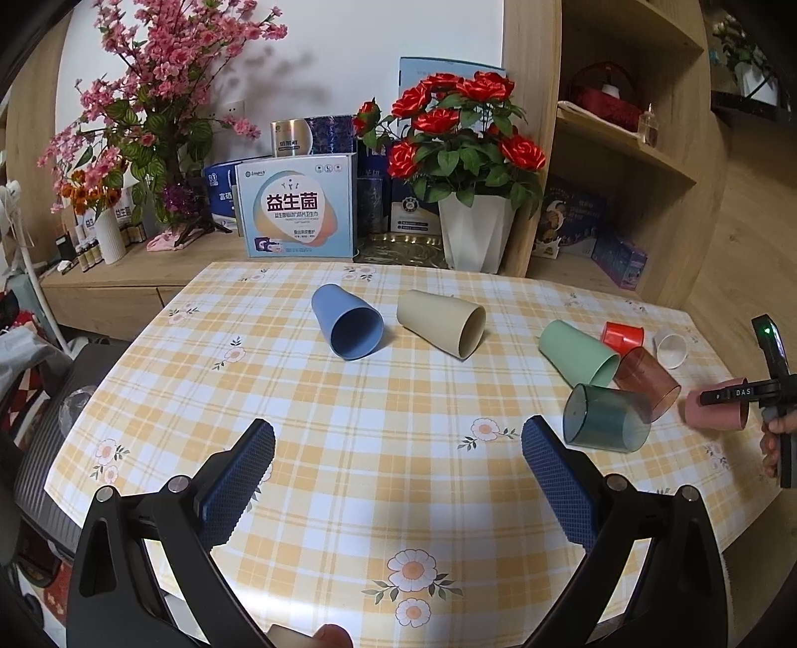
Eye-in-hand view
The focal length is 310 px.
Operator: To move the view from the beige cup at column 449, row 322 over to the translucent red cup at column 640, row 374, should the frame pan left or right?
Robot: right
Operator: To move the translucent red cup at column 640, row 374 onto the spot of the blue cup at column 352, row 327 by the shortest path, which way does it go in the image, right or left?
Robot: left
